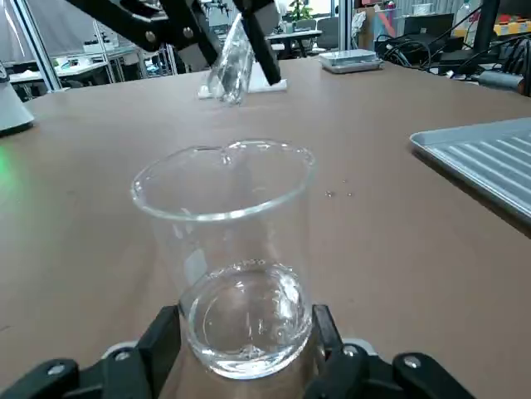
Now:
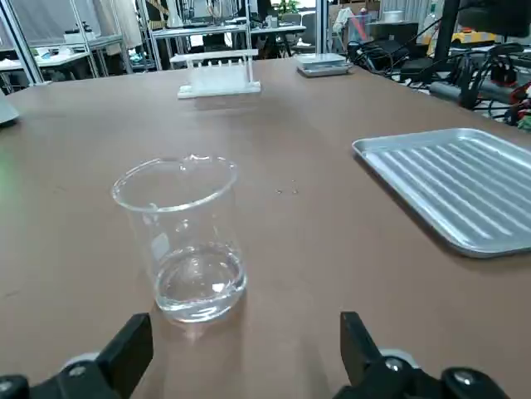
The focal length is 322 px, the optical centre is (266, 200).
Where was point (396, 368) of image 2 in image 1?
on the gripper
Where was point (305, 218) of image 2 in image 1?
[371, 226]
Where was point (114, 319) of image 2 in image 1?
hidden
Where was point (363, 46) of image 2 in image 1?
[393, 41]
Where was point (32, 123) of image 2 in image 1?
[48, 127]
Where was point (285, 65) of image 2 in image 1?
[310, 63]
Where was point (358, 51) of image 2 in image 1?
[388, 46]
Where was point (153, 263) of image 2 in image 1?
[186, 289]
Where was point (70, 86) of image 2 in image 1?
[88, 91]
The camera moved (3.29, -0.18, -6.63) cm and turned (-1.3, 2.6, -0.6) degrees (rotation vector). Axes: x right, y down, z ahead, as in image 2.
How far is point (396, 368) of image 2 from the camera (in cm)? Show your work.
Match in image 1: it moves with the camera, so can't triangulate
Depth by eye ≈ 9.3 cm
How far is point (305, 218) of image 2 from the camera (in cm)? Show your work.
Match in image 1: (371, 226)
Lens distortion: small
Without the rotation = (371, 226) rotated by (1.3, -2.6, 0.6) degrees = (355, 219)
Parallax in x = 355 − 305 = 50 px
Pixels from centre = 355 − 266 = 89 px
Depth = (focal length × move right − pixels from centre × move ahead) ÷ parallax = (322 × 3.29 − 89 × (-6.63)) ÷ 50 = (1059.38 − (-590.07)) ÷ 50 = 1649.45 ÷ 50 = 33.0 cm
